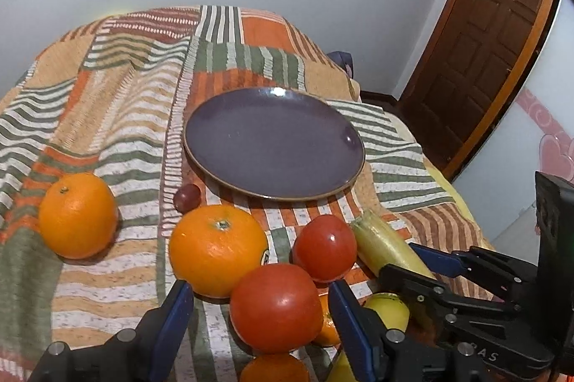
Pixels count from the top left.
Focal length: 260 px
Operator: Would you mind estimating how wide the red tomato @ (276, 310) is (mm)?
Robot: 45 millimeters
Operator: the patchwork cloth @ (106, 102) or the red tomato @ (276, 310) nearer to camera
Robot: the red tomato
